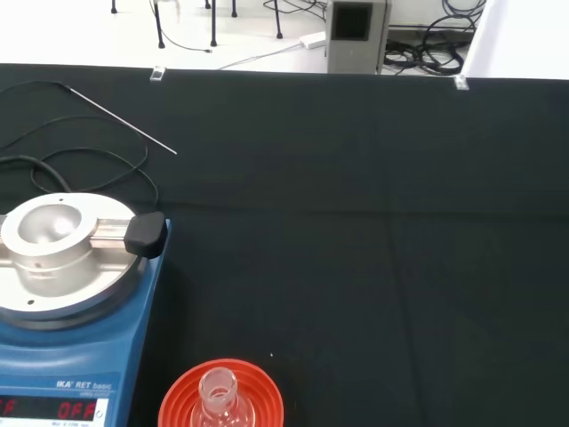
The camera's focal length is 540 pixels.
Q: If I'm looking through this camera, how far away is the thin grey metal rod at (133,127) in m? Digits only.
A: 0.779
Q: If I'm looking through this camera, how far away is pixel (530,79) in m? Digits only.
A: 0.920
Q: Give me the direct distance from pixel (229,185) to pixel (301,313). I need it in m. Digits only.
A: 0.218
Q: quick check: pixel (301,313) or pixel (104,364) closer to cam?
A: pixel (104,364)
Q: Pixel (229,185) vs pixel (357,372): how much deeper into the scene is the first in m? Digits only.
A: 0.191
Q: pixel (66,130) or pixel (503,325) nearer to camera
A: pixel (503,325)
